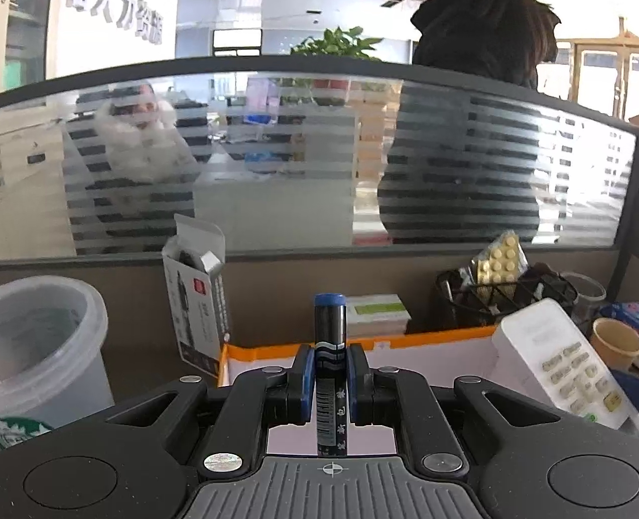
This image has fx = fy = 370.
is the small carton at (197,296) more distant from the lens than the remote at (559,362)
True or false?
True
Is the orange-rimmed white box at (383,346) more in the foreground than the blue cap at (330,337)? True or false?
False
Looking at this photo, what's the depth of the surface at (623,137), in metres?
Approx. 0.428 m
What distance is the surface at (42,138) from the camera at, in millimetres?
Approx. 326 mm
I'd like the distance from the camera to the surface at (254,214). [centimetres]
Approx. 41.1 cm
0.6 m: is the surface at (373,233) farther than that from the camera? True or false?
False
